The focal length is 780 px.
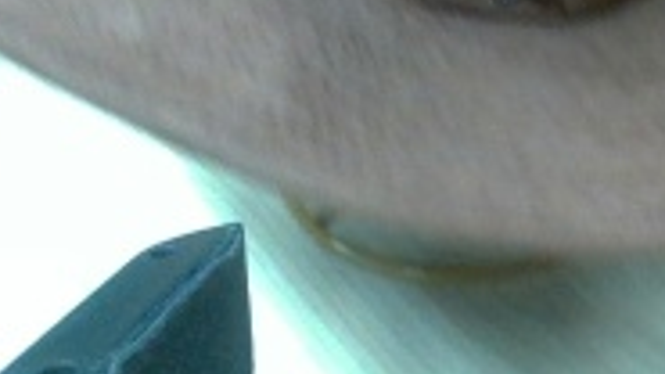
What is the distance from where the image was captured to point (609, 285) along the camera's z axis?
271 mm

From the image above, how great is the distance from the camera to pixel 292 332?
285 millimetres

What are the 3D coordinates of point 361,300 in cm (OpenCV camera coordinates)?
(1.1, 4.2, 28.9)

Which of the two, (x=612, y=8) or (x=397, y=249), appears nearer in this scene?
(x=612, y=8)

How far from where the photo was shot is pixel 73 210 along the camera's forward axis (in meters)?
0.360

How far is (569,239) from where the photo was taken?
0.158 metres

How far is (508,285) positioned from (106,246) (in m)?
0.166

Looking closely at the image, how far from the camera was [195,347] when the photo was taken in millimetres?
86

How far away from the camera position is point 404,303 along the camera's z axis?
11.18 inches

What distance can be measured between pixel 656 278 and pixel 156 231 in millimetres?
202

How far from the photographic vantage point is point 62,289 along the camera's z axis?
32.1 cm

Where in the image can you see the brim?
[429,41]

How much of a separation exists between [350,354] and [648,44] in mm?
143

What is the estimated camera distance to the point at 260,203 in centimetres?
34.3

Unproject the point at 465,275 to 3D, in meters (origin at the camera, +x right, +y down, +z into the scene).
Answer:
(0.050, 0.033, 0.288)

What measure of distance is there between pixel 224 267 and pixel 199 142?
0.237 feet
